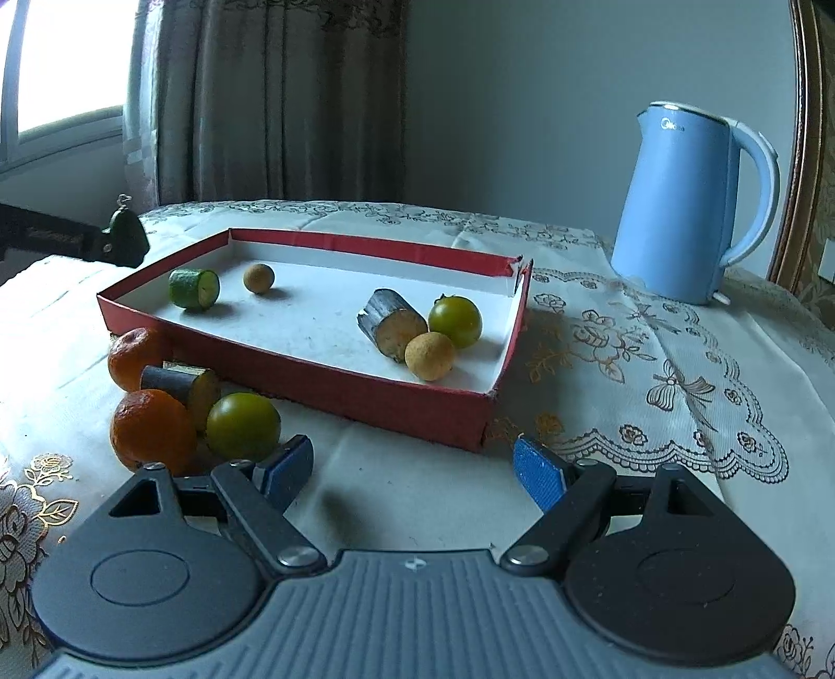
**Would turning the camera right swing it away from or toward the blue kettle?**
toward

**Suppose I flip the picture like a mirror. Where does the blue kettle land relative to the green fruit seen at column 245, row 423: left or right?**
left

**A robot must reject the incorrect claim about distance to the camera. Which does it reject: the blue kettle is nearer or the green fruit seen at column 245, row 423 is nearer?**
the blue kettle is nearer

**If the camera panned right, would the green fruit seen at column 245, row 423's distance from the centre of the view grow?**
yes

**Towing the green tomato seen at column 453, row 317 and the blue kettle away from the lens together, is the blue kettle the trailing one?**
no

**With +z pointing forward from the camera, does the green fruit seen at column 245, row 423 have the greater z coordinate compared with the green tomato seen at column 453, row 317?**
no

